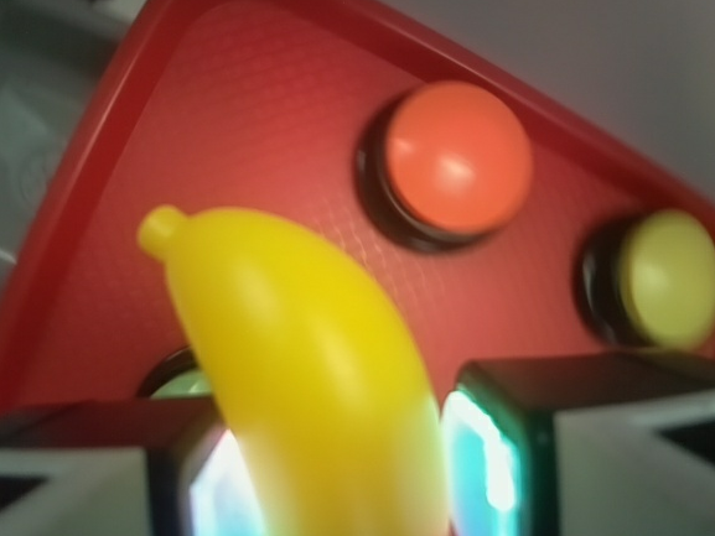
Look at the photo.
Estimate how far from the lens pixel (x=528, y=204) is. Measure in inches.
Somewhere near 8.8 inches.
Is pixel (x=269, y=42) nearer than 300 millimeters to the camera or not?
Yes.
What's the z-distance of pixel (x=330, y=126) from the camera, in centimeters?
Around 20.2 centimeters.
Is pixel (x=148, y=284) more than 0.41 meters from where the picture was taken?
No.
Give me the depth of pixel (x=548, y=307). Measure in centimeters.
Looks like 22.6 centimeters.
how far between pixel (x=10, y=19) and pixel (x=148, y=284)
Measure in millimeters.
Approximately 151 millimeters.
